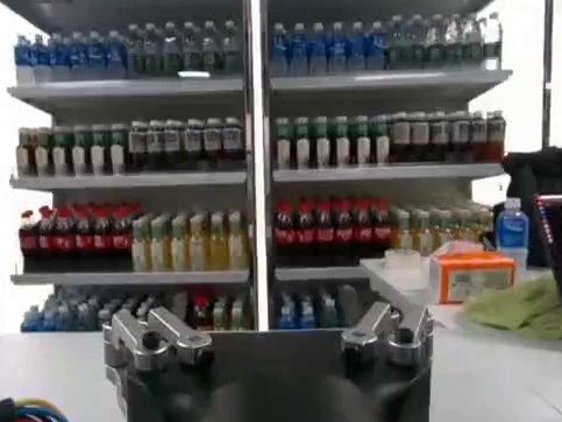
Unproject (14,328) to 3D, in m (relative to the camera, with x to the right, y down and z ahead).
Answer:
(-1.475, 0.646, 2.013)

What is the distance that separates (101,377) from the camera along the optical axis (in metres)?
0.496

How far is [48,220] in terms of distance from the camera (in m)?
1.391

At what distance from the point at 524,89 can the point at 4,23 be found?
2644 millimetres

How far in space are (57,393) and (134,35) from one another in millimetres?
1364

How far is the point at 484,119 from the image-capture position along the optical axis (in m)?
1.434

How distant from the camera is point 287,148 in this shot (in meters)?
1.421

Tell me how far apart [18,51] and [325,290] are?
1496 mm

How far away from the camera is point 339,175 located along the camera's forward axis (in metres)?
1.404

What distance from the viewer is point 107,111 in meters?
1.612

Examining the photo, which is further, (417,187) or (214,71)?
(417,187)

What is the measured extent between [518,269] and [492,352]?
402 millimetres

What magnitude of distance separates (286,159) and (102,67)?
2.576 ft

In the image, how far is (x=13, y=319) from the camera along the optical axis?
2.009 metres

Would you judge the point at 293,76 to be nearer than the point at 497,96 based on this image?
Yes

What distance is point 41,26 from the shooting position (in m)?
1.570

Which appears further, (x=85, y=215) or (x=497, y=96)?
(x=497, y=96)

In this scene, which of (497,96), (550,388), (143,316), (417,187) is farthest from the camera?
(497,96)

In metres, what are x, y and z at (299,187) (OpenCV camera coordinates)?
(0.076, -0.100, 1.644)

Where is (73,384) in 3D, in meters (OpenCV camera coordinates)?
(-0.270, 0.225, 0.479)

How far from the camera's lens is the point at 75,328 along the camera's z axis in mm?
1377

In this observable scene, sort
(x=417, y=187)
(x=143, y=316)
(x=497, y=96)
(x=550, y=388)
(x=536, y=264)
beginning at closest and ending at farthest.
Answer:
(x=550, y=388) < (x=536, y=264) < (x=143, y=316) < (x=417, y=187) < (x=497, y=96)

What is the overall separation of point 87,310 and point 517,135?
6.861 ft
